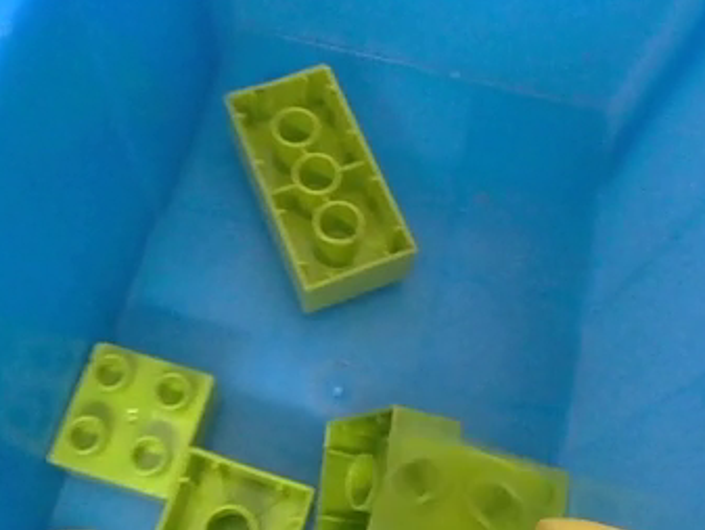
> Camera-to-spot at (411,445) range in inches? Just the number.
7.5
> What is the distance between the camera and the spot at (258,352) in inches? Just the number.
8.9
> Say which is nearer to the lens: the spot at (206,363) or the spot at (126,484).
spot at (126,484)
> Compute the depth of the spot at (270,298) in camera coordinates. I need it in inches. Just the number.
9.1
